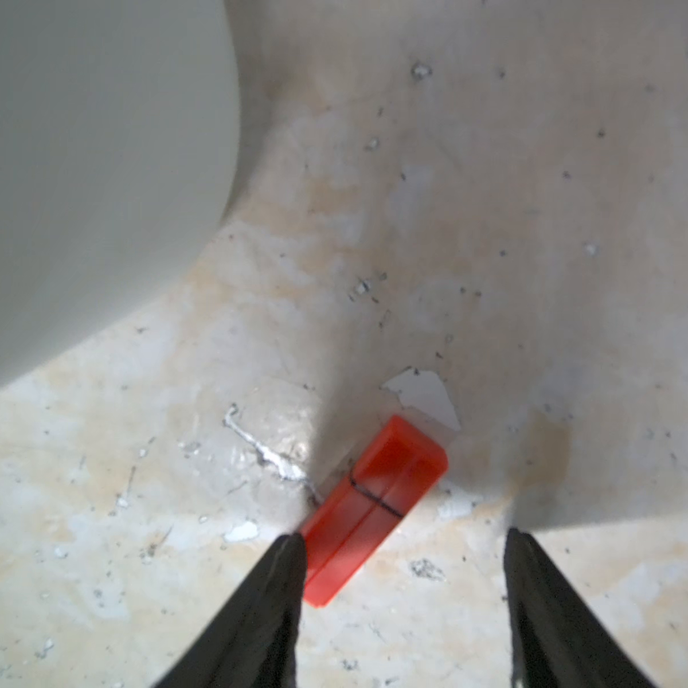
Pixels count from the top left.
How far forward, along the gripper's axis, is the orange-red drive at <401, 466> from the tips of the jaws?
0.6 centimeters.
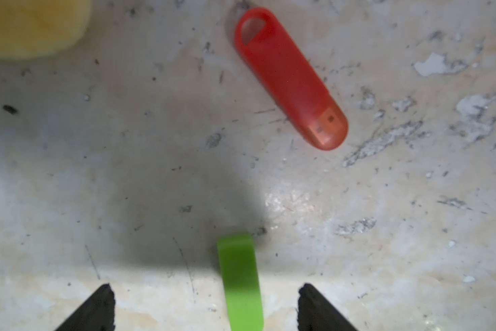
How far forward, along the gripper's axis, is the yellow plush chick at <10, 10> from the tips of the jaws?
1.7 centimeters.
